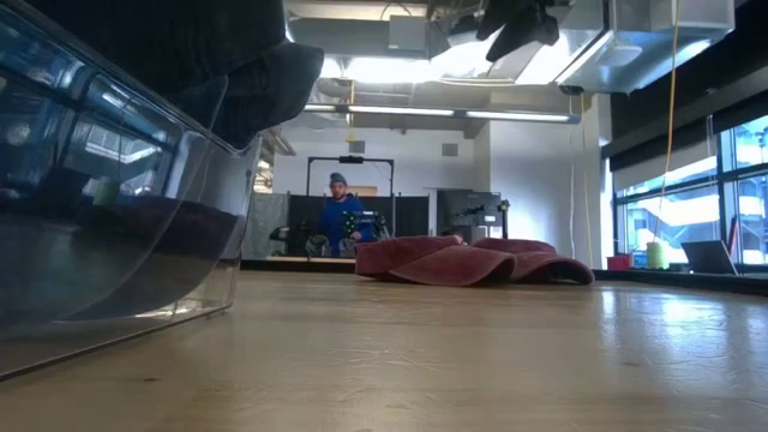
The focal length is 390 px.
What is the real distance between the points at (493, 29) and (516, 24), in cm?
6.6
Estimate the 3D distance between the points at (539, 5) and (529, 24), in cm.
2.4
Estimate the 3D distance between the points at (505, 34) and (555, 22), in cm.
6.6
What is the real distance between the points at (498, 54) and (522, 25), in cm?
4.5
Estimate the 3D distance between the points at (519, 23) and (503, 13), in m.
0.07
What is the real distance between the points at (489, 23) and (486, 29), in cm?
0.7
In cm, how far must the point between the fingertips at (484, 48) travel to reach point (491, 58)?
2.1
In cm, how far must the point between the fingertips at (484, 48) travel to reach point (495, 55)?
2.3
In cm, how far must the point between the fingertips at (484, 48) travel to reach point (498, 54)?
2.5
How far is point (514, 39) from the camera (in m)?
0.48
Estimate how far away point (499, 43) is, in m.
0.49
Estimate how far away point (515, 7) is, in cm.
42.6
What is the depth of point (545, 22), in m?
0.51
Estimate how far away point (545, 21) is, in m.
0.51
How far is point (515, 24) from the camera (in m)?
0.49
